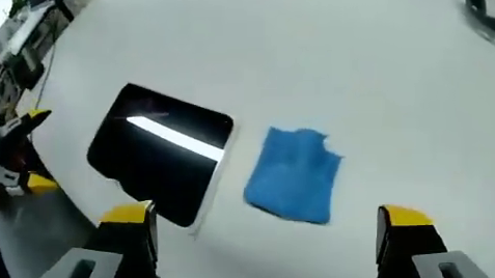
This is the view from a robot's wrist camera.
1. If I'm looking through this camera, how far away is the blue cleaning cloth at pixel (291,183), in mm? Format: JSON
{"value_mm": 228}
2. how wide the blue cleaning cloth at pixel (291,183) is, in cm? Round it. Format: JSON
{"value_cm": 9}
